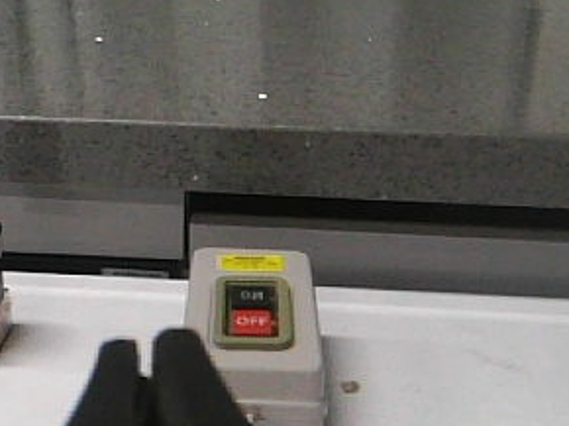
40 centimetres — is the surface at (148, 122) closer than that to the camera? No.
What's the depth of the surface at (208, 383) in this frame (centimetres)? 10.0 centimetres.
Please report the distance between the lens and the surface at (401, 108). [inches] 21.2 inches.
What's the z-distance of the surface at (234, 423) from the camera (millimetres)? 92 millimetres.
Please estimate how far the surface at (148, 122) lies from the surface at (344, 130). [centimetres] 10.2 centimetres.
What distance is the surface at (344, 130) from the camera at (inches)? 19.9 inches.
